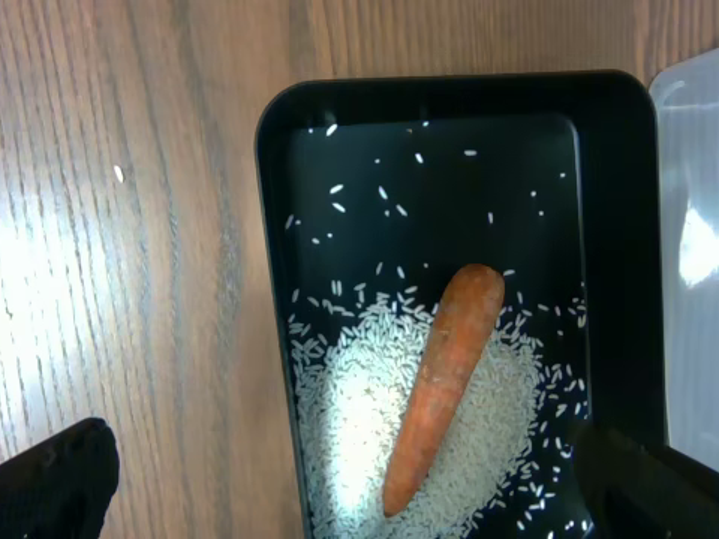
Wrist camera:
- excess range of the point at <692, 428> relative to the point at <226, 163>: 2.8 inches
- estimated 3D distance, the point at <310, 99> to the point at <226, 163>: 2.0 inches
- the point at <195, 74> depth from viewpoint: 8.4 inches
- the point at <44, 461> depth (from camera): 3.0 inches
